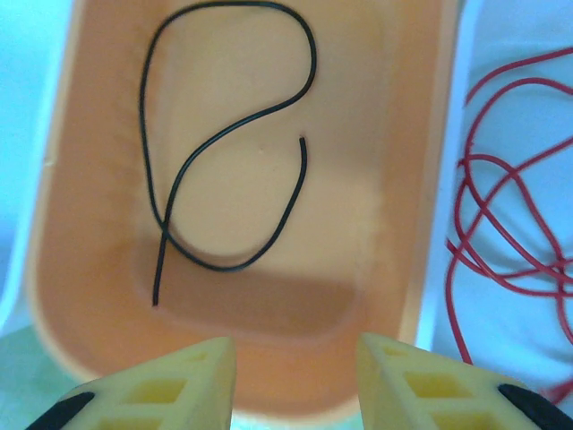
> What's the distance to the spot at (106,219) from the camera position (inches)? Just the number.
7.3
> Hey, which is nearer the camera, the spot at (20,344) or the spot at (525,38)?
spot at (525,38)
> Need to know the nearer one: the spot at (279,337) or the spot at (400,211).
spot at (400,211)
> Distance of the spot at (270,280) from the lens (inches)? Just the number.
7.8
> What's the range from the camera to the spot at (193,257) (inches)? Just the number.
7.9
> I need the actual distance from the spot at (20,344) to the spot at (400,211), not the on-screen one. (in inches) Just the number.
9.4
